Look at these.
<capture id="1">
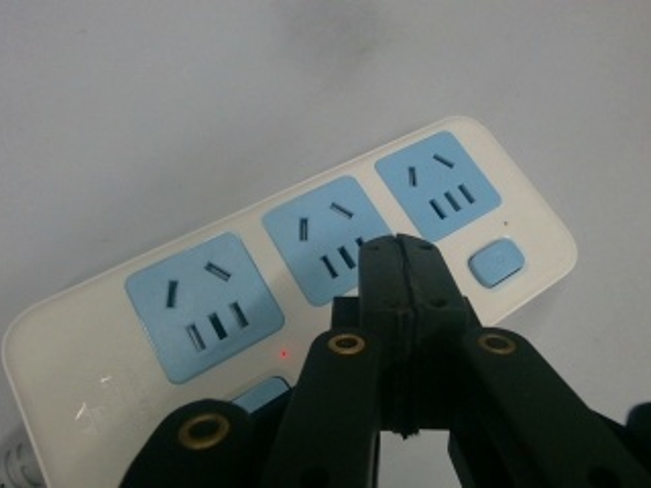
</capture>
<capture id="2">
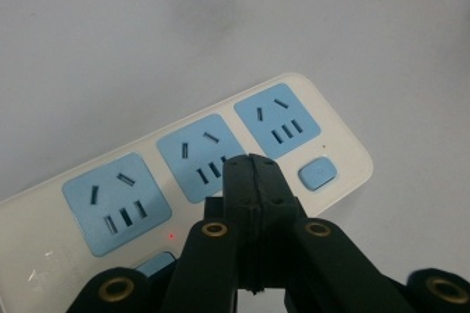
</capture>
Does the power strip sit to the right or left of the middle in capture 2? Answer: left
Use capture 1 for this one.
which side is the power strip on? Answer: left
